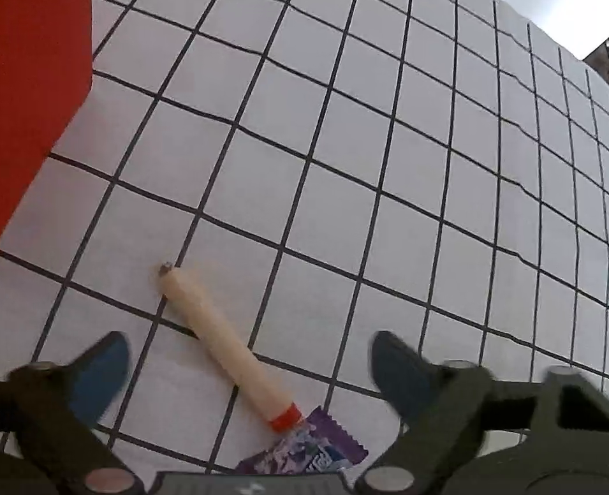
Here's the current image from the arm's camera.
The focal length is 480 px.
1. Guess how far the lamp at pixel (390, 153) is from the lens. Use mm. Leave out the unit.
Lamp not found.
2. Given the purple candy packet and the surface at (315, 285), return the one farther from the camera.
surface at (315, 285)
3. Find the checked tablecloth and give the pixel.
(447, 152)
